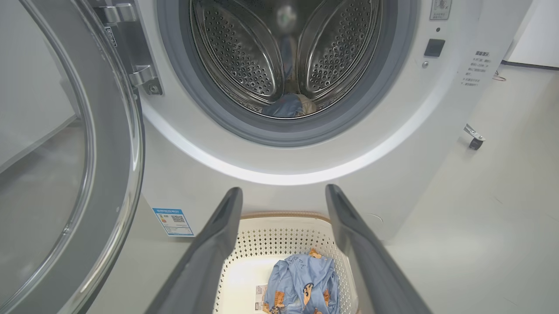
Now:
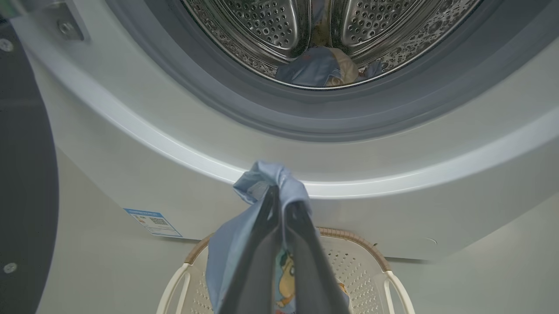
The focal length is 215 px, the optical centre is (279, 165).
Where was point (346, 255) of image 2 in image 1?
[318, 234]
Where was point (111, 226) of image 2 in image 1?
[132, 232]
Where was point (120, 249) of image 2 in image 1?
[141, 250]
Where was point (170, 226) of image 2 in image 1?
[186, 223]
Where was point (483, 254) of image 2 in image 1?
[434, 241]
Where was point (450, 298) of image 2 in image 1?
[408, 275]
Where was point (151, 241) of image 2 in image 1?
[167, 242]
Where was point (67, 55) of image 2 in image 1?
[148, 101]
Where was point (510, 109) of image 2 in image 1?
[389, 121]
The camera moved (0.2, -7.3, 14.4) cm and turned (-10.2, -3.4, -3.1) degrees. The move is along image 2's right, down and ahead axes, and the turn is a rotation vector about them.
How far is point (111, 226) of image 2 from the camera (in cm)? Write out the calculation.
Same point in image 1: (132, 232)
Lens distortion: small
Corrected for the turn = (132, 232) rotated by (10.2, 3.4, 3.1) degrees = (152, 183)
Parallax in y = 183 - 226 = -43 px
Pixels from centre = 183 - 165 = 18 px
Depth = (focal length * move down - pixels from centre * move ahead) / parallax = (215 * (-7.3) - 18 * 14.4) / (-43) = (-1569.5 - 259.2) / (-43) = -1828.7 / (-43) = 42.5 cm
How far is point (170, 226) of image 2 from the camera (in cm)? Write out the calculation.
Same point in image 1: (186, 223)
Lens distortion: small
Corrected for the turn = (186, 223) rotated by (10.2, 3.4, 3.1) degrees = (201, 178)
Parallax in y = 178 - 226 = -48 px
Pixels from centre = 178 - 165 = 13 px
Depth = (focal length * move down - pixels from centre * move ahead) / parallax = (215 * (-7.3) - 13 * 14.4) / (-48) = (-1569.5 - 187.2) / (-48) = -1756.7 / (-48) = 36.6 cm
